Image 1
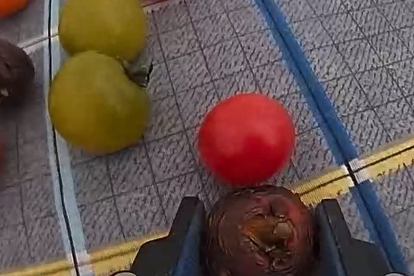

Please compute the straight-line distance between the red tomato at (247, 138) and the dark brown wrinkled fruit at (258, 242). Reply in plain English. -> About 0.030 meters apart.
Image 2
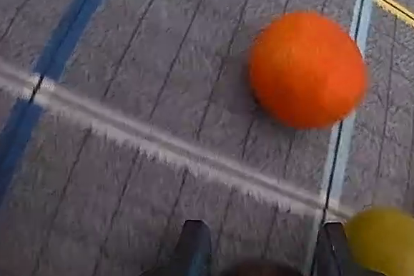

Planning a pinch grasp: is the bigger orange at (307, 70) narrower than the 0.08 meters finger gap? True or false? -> True
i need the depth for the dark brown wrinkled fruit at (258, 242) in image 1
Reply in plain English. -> Maybe 0.103 meters.
